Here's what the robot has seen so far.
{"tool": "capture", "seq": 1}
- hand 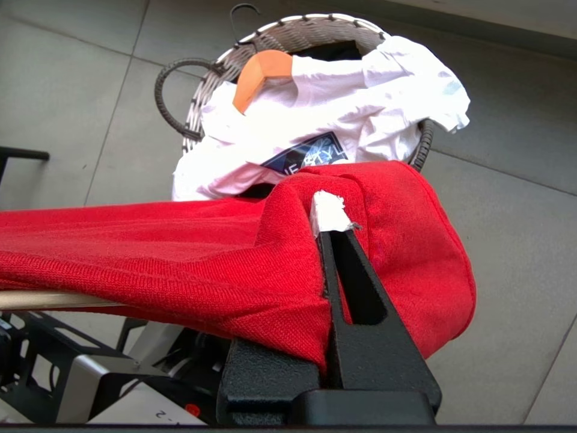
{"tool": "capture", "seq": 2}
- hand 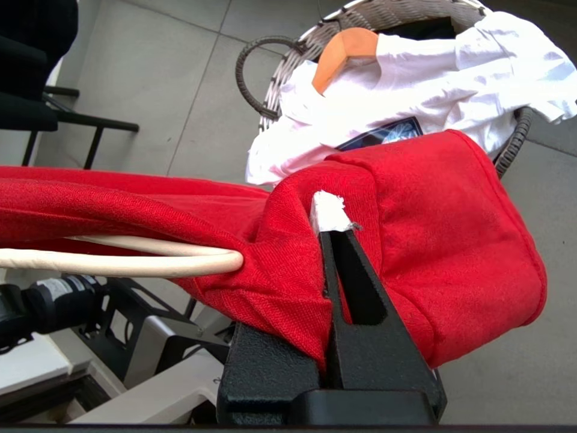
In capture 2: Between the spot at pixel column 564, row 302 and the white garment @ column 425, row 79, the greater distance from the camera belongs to the spot at pixel column 564, row 302.
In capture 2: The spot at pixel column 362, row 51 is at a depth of 0.570 metres.
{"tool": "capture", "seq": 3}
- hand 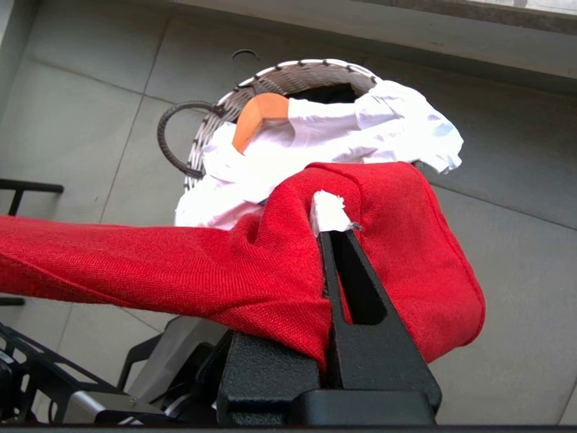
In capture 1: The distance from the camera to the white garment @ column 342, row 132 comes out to 0.567 metres.
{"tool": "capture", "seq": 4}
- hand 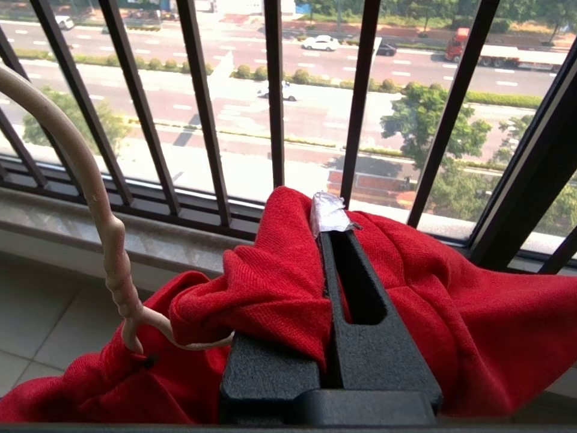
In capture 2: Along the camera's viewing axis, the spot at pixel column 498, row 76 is 0.465 metres out.
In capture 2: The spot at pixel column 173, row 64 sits 1.236 metres from the camera.
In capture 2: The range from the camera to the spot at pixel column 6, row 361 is 1.256 metres.
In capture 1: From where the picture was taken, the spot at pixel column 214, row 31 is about 1.019 metres away.
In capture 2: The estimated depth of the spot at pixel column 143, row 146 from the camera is 1.304 metres.
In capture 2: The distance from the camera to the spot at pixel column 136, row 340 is 0.614 metres.
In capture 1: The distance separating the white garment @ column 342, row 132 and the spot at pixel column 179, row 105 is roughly 0.632 metres.
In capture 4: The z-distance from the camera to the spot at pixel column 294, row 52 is 0.591 metres.
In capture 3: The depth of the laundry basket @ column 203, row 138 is 0.684 metres.
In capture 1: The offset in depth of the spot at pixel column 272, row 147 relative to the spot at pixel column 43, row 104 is -0.629 metres.
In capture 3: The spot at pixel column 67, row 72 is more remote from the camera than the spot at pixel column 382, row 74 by 0.364 metres.
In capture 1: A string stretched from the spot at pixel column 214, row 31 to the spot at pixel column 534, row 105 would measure 0.772 metres.
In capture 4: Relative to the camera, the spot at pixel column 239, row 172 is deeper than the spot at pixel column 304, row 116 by 0.163 metres.
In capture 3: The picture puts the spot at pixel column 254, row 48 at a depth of 1.033 metres.
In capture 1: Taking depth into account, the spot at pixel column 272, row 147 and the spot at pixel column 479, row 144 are 0.490 metres apart.
